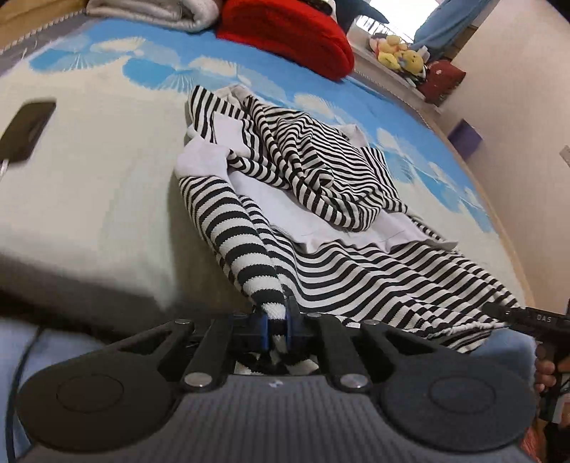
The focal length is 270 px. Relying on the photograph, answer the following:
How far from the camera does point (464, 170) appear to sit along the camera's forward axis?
1241mm

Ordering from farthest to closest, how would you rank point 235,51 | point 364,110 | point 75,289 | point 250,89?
point 364,110 > point 235,51 > point 250,89 > point 75,289

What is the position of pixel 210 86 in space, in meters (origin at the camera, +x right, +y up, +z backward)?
(-0.159, 0.352, -0.527)

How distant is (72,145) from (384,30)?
2.57 meters

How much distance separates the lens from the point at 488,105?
1221 mm

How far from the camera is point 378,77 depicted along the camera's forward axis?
1.37 meters

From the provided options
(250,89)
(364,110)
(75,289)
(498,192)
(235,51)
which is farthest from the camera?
(498,192)

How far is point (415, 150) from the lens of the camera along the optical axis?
94.6 cm

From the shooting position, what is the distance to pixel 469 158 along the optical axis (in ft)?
4.88

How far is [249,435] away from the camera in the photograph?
4.2 centimetres

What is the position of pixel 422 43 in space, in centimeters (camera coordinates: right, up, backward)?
(115.5, 158.4, -147.5)

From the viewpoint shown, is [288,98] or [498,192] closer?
[288,98]

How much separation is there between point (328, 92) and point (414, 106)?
1.12 m

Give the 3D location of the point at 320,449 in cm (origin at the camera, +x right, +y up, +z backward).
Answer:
(0.8, -4.0, -3.9)

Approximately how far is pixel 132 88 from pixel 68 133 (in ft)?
0.61

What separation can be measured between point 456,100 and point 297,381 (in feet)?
6.96

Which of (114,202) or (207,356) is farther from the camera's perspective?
(114,202)

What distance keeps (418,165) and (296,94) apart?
50.9cm

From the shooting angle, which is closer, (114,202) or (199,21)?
(114,202)

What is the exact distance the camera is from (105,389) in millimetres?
48

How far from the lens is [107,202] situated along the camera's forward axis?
282mm

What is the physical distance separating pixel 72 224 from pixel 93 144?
147 mm

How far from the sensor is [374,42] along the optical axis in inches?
62.69
